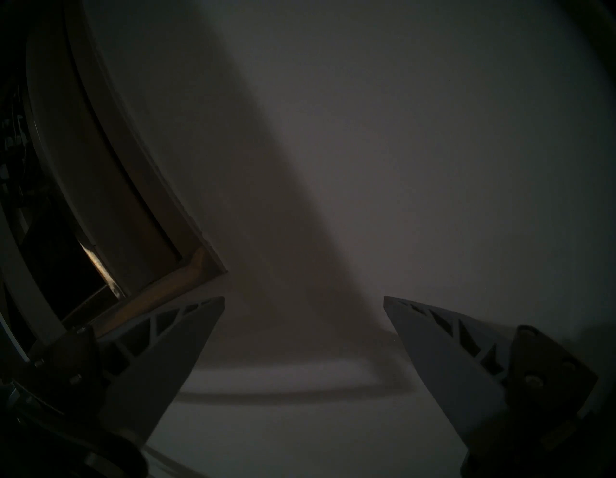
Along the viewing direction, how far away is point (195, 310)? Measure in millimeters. 86 mm.
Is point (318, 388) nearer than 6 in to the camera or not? No.
